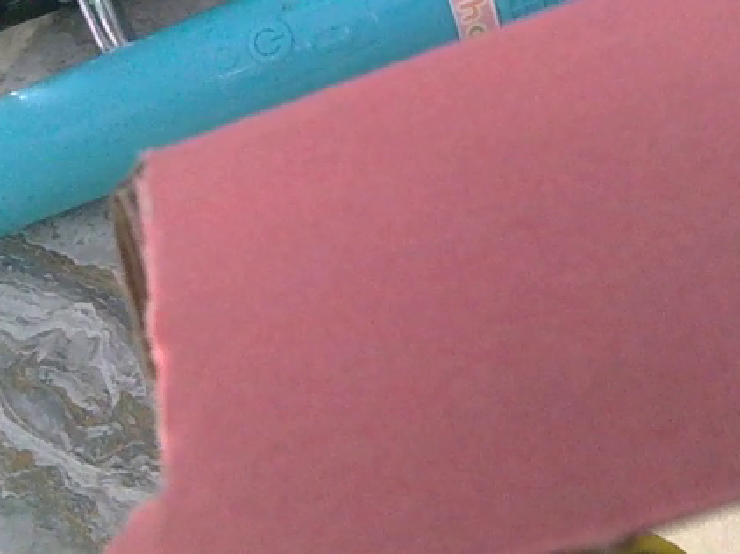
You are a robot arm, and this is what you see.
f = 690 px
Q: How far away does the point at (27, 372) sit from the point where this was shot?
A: The point at (27, 372) sits about 178 mm away.
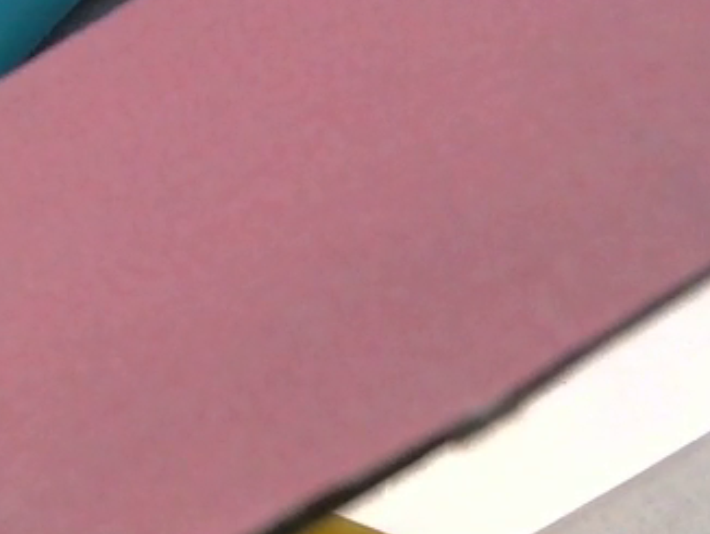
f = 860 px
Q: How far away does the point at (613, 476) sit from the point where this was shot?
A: The point at (613, 476) sits about 150 mm away.
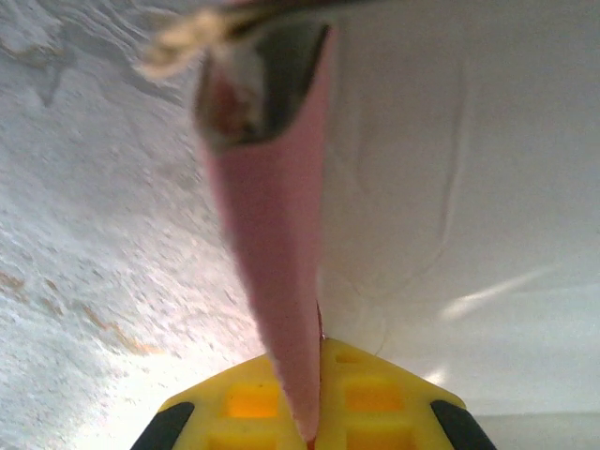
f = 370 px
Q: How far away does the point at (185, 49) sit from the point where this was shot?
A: The point at (185, 49) sits about 95 mm away.
